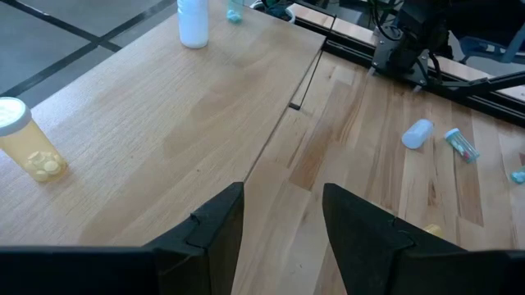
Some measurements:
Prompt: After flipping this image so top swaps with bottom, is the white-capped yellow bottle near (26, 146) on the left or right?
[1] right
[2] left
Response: [2]

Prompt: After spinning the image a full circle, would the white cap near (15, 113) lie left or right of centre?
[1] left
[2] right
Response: [1]

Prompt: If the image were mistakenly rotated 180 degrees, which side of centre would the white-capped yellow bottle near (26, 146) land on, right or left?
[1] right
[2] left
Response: [1]

